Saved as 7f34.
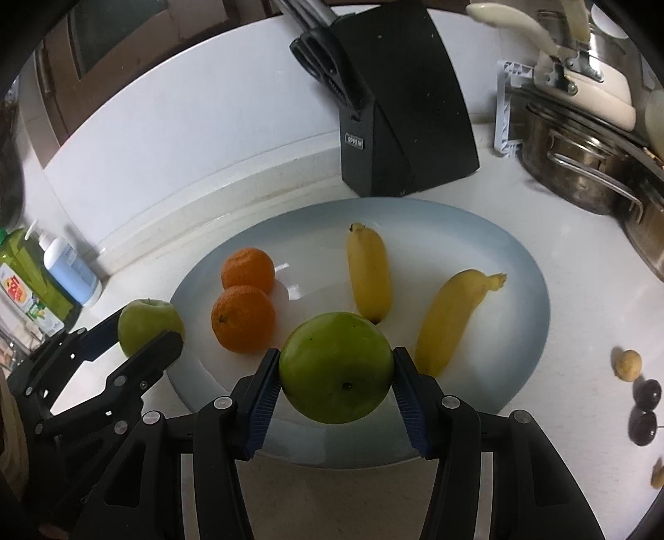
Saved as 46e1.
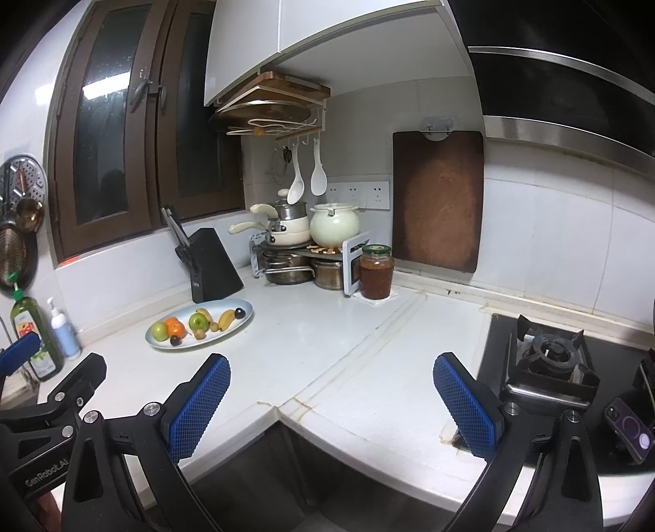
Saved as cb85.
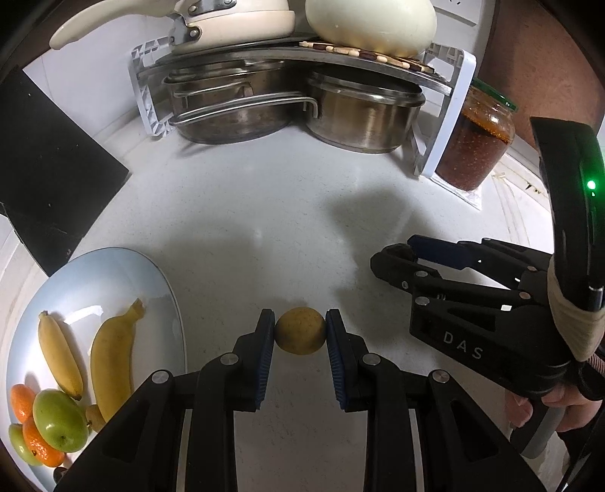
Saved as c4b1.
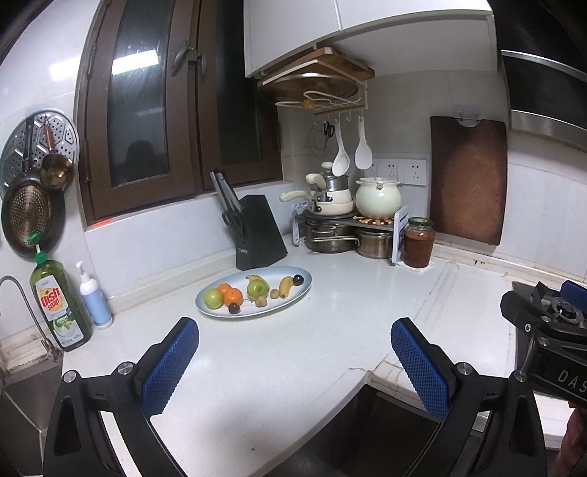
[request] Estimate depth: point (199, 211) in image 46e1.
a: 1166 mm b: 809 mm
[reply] b: 809 mm
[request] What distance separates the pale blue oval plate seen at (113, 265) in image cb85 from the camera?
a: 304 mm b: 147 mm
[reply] b: 147 mm
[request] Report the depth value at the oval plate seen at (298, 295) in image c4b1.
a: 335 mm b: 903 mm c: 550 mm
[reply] c: 550 mm
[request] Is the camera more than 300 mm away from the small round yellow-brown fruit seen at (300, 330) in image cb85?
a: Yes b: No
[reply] b: No
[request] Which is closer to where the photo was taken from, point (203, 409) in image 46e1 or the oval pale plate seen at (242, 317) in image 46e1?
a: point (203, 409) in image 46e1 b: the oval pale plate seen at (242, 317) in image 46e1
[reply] a: point (203, 409) in image 46e1
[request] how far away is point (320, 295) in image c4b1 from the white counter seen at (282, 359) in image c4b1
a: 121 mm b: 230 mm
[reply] b: 230 mm
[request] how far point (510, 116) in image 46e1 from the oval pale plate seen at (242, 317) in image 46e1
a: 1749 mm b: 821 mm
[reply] b: 821 mm
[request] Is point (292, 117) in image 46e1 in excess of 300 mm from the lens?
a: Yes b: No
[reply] a: Yes
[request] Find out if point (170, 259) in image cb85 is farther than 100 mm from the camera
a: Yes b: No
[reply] a: Yes
